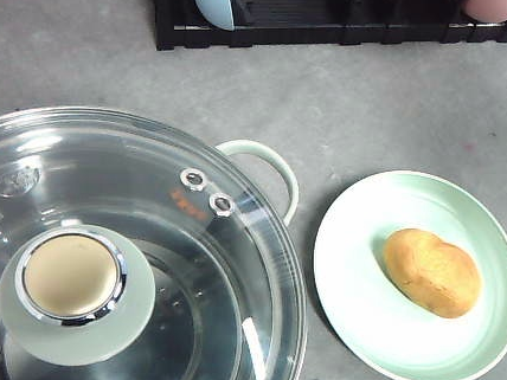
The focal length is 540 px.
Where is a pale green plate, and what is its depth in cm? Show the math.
Position in the image: (421, 348)
Edges: (338, 198), (499, 359)
Apparent size = √((499 − 338)² + (359 − 198)²) = 228 px
Real size ≈ 20.5 cm
Depth = focal length × real size ÷ apparent size = 540 × 20.5 ÷ 228 = 48.6 cm
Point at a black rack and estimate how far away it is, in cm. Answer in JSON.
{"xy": [344, 14], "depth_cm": 56.1}
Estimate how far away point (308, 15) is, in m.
0.571
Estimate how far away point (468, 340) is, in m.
0.505
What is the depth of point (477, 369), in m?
0.477
